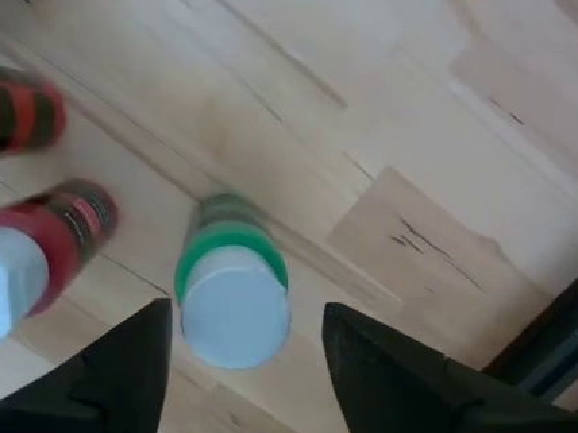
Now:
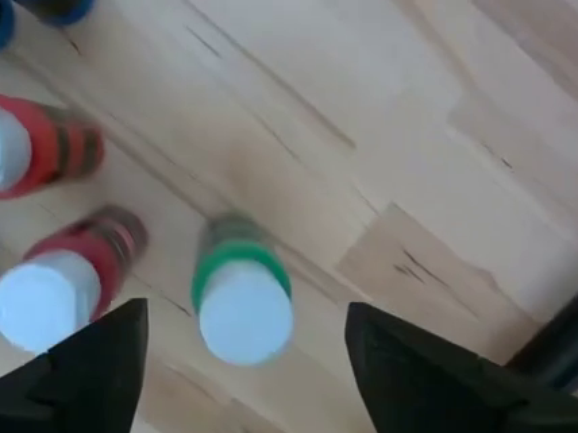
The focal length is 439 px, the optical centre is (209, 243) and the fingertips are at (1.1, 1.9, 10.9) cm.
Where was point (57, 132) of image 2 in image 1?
out of view
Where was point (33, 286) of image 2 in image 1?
out of view
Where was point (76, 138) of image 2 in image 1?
[24, 101]
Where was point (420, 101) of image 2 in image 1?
[419, 52]
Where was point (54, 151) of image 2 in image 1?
out of view
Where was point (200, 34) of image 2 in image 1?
out of view
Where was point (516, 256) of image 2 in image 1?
[525, 223]
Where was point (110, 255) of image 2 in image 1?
[64, 234]
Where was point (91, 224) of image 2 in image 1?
[46, 199]
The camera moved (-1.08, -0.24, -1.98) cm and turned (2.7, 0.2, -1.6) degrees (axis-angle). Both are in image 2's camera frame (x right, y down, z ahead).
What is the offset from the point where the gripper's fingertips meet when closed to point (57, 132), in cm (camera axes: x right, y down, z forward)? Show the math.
In image 1: out of view, so can't triangulate
Depth ≈ 15.4 cm
Right of the camera = (x - centre x) * depth / focal length = (57 - 209) * 15.4 / 439 = -5.3 cm
Down from the camera = (y - centre y) * depth / focal length = (132 - 243) * 15.4 / 439 = -3.9 cm
Offset = (right, down, depth) - fingertips = (-5.3, -3.9, 15.4) - (1.1, 1.9, 10.9) = (-6.4, -5.8, 4.5) cm
If I closed now, would that point be between the fingertips? no
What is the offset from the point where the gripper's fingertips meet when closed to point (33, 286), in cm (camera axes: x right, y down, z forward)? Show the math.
In image 1: out of view, so can't triangulate
Depth ≈ 12.3 cm
Right of the camera = (x - centre x) * depth / focal length = (33 - 209) * 12.3 / 439 = -4.9 cm
Down from the camera = (y - centre y) * depth / focal length = (286 - 243) * 12.3 / 439 = 1.2 cm
Offset = (right, down, depth) - fingertips = (-4.9, 1.2, 12.3) - (1.1, 1.9, 10.9) = (-6.0, -0.7, 1.4) cm
If I closed now, would that point be between the fingertips? no
